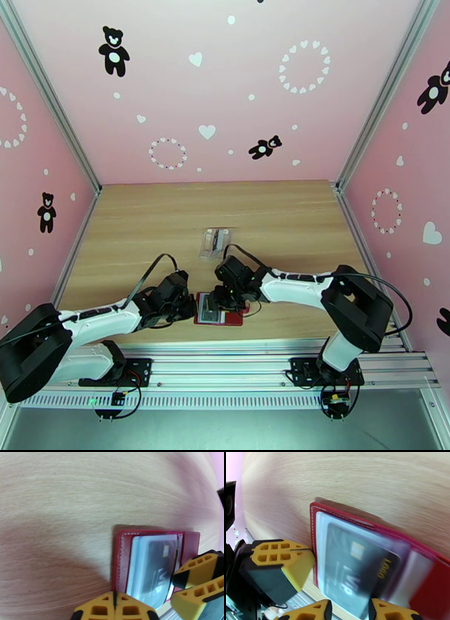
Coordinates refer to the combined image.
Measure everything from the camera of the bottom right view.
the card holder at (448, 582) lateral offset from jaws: 6.0 cm right
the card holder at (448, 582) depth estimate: 5.8 cm
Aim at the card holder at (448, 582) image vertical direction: Up
